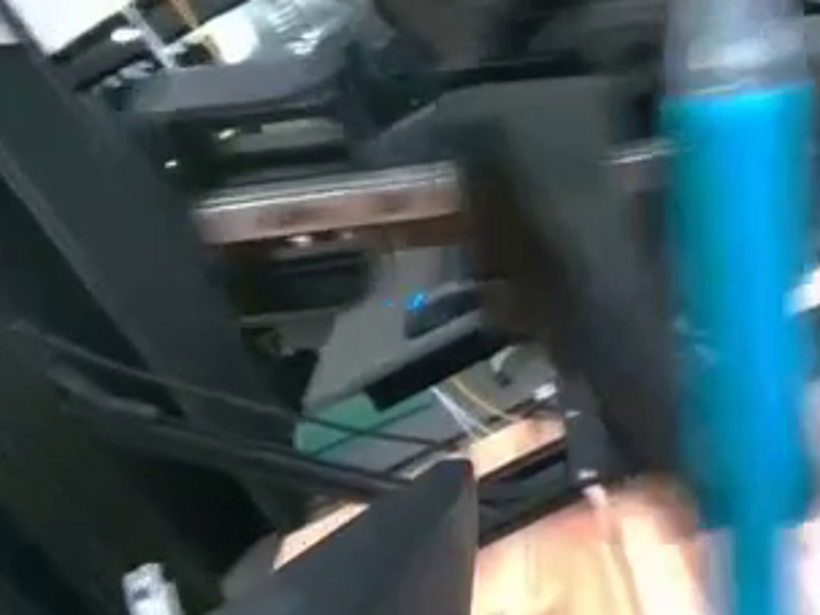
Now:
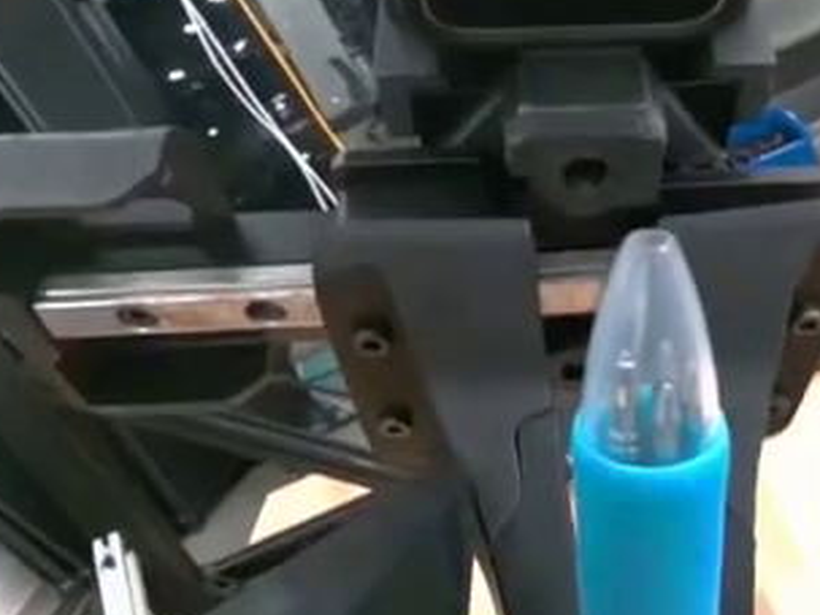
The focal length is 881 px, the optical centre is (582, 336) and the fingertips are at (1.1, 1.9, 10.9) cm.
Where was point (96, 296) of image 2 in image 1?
[253, 199]
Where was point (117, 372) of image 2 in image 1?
[263, 292]
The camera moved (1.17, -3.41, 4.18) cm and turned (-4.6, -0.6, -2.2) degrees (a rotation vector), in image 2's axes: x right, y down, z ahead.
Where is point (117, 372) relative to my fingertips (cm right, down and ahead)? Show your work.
In image 1: (263, 292)
Lens distortion: small
With the camera's turn undone = (263, 292) rotated by (4.6, 0.6, 2.2) degrees = (274, 209)
Parallax in y = 209 - 372 = -163 px
Pixels from centre = 209 - 336 = -127 px
Depth = (focal length * move down - pixels from centre * move ahead) / parallax = (881 * (-3.41) - (-127) * 4.18) / (-163) = (-3004.21 - (-530.86)) / (-163) = -2473.35 / (-163) = 15.2 cm
Right of the camera = (x - centre x) * depth / focal length = (117 - 582) * 15.2 / 881 = -8.0 cm
Down from the camera = (y - centre y) * depth / focal length = (372 - 336) * 15.2 / 881 = 0.6 cm
Offset = (right, down, depth) - fingertips = (-8.0, 0.6, 15.2) - (1.1, 1.9, 10.9) = (-9.1, -1.3, 4.3) cm
Is that point where the fingertips would close? no
